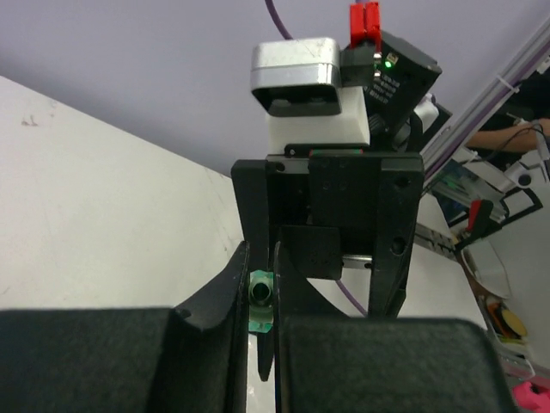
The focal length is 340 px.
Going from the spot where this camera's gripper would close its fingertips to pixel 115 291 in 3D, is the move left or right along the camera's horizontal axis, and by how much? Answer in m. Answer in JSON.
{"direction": "left", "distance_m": 0.220}

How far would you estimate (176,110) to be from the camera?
2.330 ft

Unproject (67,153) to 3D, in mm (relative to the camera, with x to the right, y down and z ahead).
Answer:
(-382, -99, 594)

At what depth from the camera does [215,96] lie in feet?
2.244

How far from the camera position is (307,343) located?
0.135ft

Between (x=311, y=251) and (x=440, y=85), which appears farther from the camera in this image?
(x=440, y=85)

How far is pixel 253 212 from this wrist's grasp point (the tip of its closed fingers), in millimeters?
51

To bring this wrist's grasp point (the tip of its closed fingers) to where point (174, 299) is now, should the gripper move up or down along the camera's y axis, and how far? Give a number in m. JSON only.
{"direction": "down", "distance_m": 0.109}

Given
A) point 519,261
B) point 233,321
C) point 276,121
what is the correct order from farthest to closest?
1. point 519,261
2. point 276,121
3. point 233,321

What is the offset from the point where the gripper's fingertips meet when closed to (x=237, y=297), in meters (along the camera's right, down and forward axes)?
(-0.003, -0.001, -0.058)

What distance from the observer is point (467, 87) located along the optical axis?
622 mm

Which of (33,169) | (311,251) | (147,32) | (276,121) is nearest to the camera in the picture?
(276,121)

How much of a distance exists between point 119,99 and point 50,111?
12.9 centimetres

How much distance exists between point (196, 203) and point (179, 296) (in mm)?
209

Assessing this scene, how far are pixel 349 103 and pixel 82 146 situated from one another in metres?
0.612

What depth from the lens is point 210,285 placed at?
9.6 centimetres

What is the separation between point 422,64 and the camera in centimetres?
21.1

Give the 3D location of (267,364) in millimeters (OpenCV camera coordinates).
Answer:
(-7, 87, 186)

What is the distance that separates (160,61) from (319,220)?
1.957 feet

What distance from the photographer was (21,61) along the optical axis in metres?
0.676

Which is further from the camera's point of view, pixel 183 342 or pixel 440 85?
pixel 440 85

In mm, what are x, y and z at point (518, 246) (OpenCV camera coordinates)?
(1678, 263, 2332)

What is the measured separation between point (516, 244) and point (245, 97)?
2460 mm

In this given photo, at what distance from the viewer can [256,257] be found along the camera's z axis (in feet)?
0.647

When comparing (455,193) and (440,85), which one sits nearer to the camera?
(440,85)

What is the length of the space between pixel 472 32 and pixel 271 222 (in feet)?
1.922

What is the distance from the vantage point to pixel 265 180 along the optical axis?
186 millimetres
